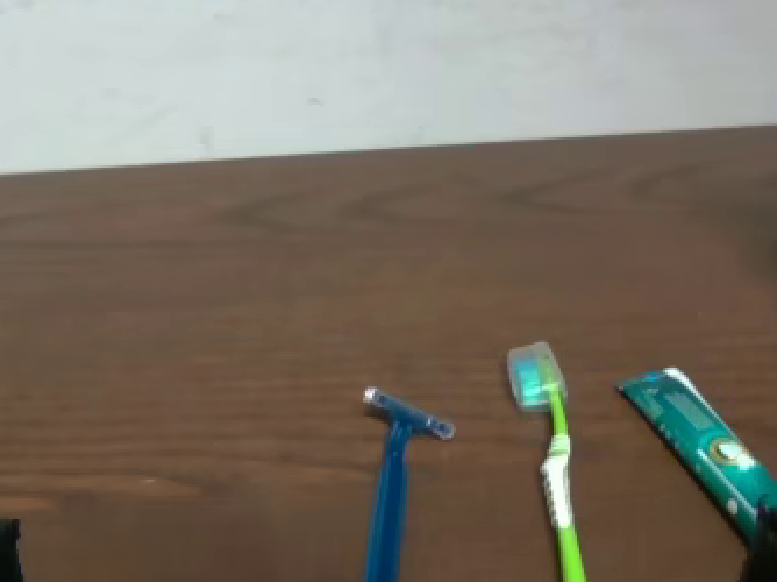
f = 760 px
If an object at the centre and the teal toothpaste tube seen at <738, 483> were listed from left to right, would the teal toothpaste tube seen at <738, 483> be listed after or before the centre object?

after

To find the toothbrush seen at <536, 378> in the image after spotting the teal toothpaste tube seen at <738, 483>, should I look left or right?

left

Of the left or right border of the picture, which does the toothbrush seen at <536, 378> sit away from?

left

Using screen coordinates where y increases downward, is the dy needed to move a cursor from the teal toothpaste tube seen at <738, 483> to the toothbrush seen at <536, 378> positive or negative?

negative

